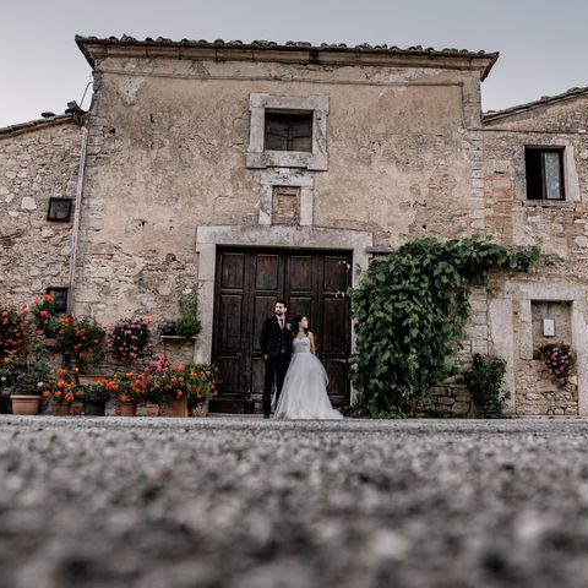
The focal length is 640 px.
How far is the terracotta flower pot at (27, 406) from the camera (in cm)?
803.1
